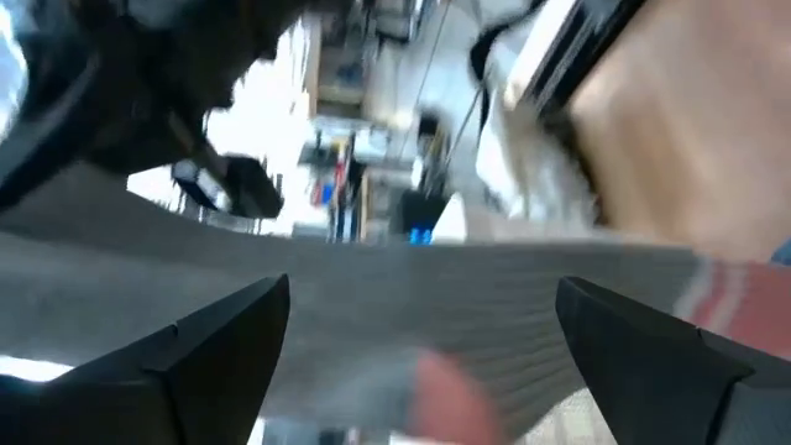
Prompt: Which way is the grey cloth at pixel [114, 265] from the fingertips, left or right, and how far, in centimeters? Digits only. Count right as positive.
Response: -12

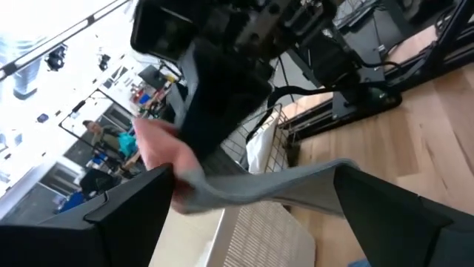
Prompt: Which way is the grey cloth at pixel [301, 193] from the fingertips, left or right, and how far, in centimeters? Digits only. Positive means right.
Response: +2

